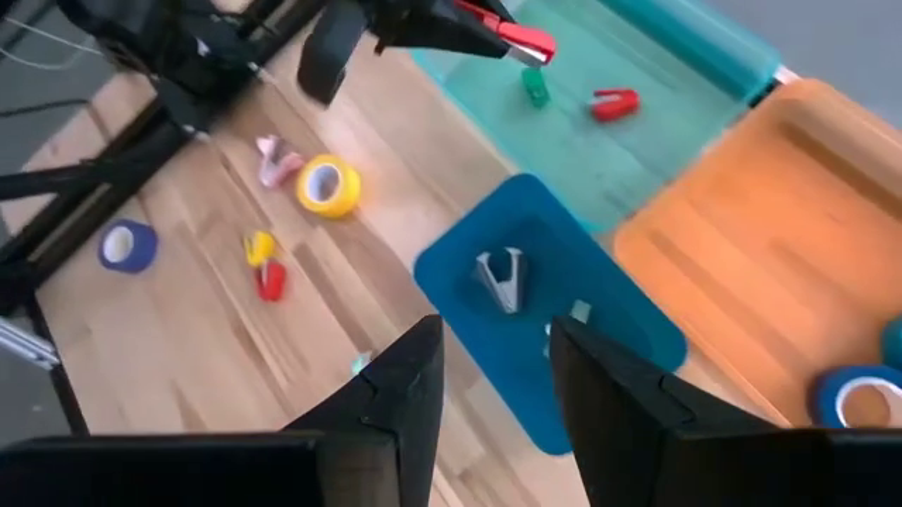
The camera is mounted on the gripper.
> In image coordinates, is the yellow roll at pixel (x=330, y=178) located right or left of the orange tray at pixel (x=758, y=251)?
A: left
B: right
A: left
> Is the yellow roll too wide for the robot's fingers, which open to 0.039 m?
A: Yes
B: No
A: Yes
